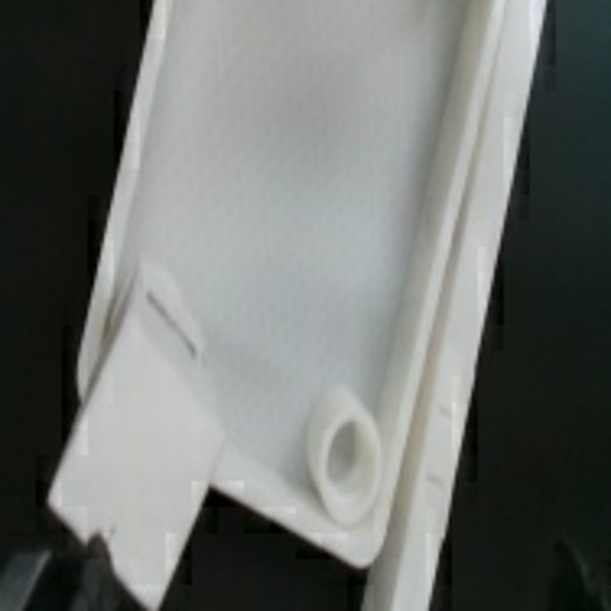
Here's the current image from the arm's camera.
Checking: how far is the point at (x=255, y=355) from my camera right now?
That's 26.5cm.

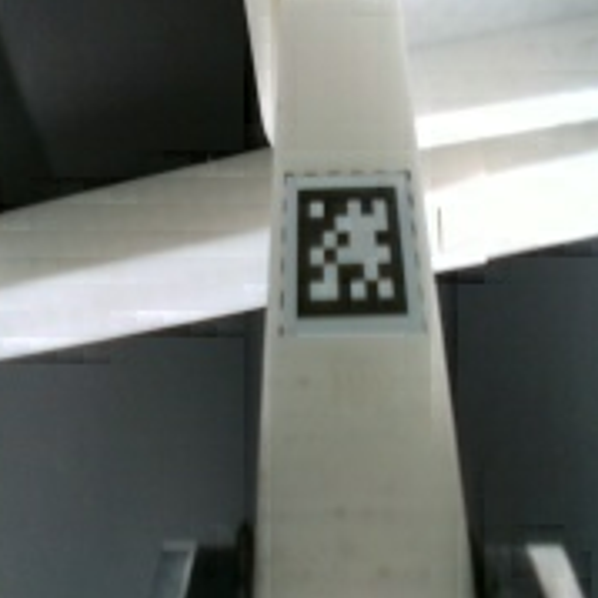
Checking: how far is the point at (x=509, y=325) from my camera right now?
That's 23.4cm.

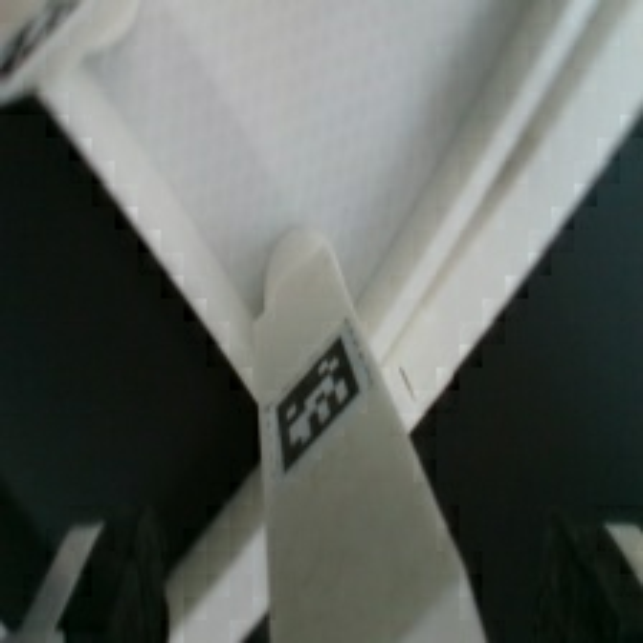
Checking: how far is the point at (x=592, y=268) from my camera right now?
That's 21.6cm.

